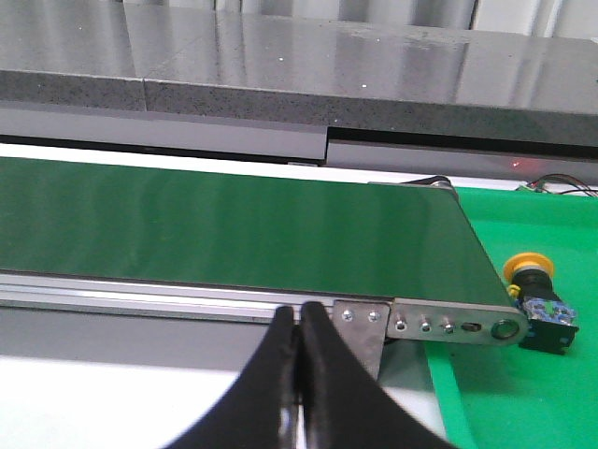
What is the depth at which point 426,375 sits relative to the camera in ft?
1.035

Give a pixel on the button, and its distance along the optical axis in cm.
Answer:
(534, 297), 34.4 cm

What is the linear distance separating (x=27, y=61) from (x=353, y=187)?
17.69 inches

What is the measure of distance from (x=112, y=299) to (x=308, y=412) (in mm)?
225

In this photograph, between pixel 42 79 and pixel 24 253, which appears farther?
pixel 42 79

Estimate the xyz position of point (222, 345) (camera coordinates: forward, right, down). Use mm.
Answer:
(325, -51, 93)

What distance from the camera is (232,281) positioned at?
0.279 m

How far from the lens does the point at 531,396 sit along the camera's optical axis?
0.994ft

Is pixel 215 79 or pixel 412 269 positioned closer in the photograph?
pixel 412 269

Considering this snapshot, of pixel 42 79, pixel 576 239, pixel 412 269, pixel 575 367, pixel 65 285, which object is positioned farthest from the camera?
pixel 42 79

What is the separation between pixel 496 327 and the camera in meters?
0.276

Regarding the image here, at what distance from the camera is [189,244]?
0.310 metres

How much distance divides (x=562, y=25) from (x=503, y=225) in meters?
0.822

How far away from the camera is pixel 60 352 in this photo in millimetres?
313

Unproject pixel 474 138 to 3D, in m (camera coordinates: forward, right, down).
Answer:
(0.586, 0.226, -0.095)

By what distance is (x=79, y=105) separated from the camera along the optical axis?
55.8cm

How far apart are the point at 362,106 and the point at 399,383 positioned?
33.5 centimetres

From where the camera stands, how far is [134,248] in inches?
11.89
